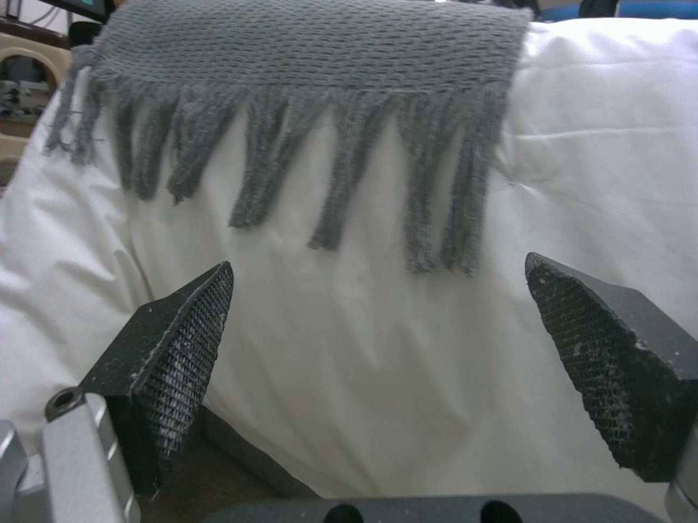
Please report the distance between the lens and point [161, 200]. Point [161, 200] sits about 0.413 m away.
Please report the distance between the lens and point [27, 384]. Point [27, 384] sits about 0.363 m away.
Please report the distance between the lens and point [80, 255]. Point [80, 255] sits about 0.393 m away.
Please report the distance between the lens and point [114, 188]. Point [114, 188] sits about 0.418 m away.
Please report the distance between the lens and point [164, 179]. Point [164, 179] sits about 0.408 m away.
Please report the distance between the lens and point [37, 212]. Point [37, 212] sits about 0.383 m away.
